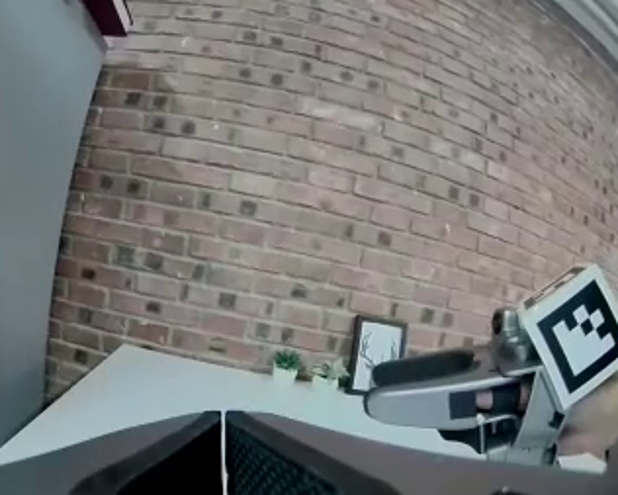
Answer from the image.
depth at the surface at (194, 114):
68 centimeters
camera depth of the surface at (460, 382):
20 centimeters
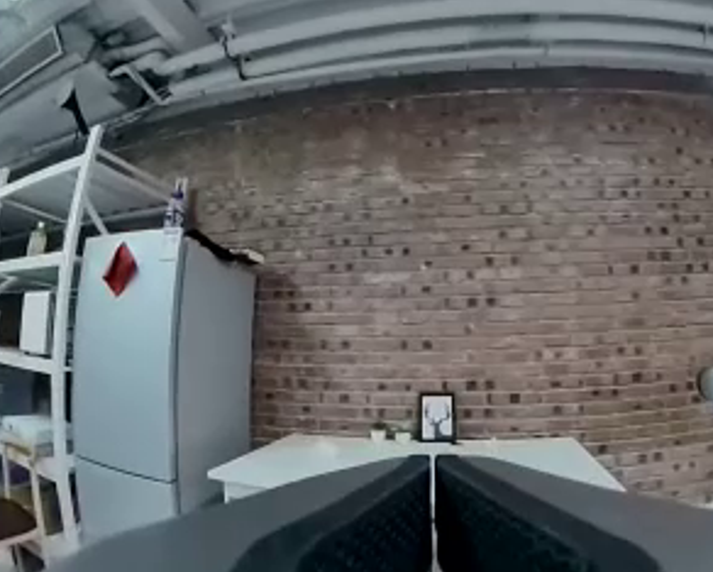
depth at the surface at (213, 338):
143 centimeters
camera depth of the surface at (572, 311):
138 centimeters
